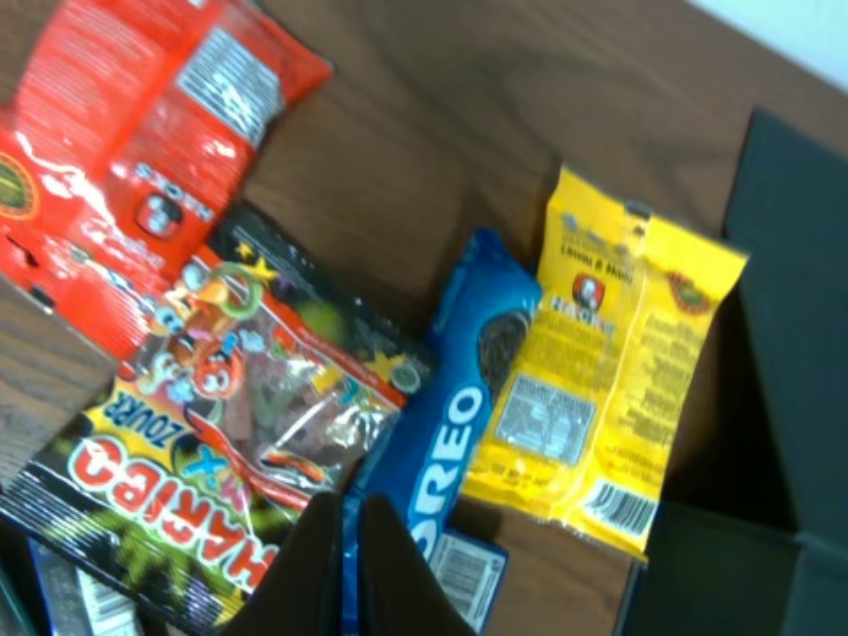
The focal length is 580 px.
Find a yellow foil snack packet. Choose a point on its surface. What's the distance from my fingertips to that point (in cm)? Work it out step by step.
Where the fingertips would meet: at (340, 521), depth ≈ 9.5 cm
Yellow foil snack packet: at (638, 276), depth ≈ 28.5 cm
Forward = object depth − fingertip depth = 28.5 − 9.5 = 19.0 cm
Right of the fingertips ≈ 14.6 cm
Down from the fingertips ≈ -5.5 cm
Straight-line distance = √(forward² + right² + down²) = √(19.0² + 14.6² + (-5.5)²) = 24.6 cm
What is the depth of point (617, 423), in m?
0.274
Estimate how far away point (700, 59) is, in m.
0.339
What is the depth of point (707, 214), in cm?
33.1
